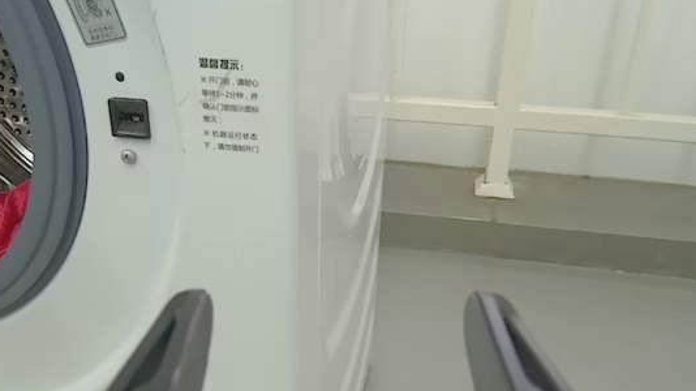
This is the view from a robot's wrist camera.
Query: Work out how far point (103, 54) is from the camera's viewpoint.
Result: About 32.2cm.
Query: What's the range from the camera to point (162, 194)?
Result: About 34.9cm.
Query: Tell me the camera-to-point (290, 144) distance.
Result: About 30.7cm.
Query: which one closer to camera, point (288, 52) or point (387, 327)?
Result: Point (288, 52).
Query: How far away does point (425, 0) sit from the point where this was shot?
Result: About 110.3cm.
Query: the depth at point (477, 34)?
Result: About 111.2cm.
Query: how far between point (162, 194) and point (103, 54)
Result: About 8.1cm.
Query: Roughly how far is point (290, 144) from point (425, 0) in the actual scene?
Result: About 86.8cm.
